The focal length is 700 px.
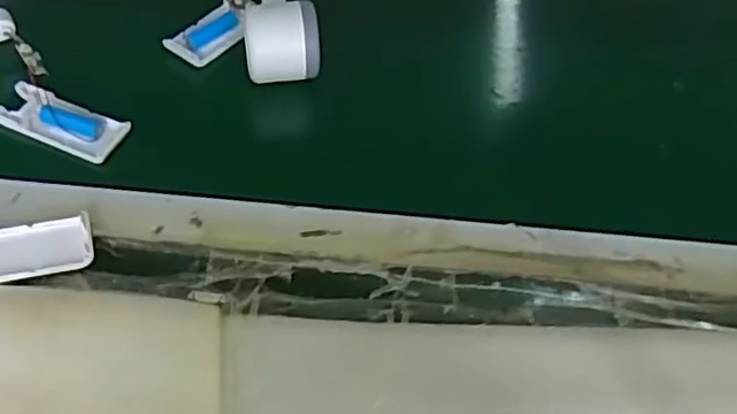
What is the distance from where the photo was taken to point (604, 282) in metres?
0.472

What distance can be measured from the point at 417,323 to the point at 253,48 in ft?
0.801

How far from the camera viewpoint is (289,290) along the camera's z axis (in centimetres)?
44.5

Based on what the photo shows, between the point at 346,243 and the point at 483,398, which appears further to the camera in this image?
the point at 346,243

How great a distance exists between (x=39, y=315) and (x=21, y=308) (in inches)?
0.54

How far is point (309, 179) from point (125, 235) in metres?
0.480

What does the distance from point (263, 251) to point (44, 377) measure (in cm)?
15.8

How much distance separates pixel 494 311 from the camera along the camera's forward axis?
453mm

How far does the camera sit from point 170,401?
38.7 centimetres

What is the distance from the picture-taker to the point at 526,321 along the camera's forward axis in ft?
1.488

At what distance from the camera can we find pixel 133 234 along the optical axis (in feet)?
1.528

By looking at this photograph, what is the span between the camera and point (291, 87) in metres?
0.584

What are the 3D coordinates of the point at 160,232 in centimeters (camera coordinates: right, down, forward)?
(-14.3, 1.8, 46.8)

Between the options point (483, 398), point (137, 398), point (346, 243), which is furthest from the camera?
point (346, 243)

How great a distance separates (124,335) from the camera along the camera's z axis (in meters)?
0.408

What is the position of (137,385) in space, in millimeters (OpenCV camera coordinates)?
(-134, 104, 389)

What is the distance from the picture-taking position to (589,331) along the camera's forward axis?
1.490ft

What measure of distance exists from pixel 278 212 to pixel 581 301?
0.672 feet

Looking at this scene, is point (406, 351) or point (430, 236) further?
point (430, 236)

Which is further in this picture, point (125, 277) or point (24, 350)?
point (125, 277)

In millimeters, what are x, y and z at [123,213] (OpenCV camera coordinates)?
(-170, 4, 473)

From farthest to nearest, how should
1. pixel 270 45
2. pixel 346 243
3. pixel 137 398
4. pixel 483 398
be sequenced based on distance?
pixel 270 45 > pixel 346 243 > pixel 483 398 > pixel 137 398

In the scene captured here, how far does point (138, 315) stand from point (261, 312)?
0.076m
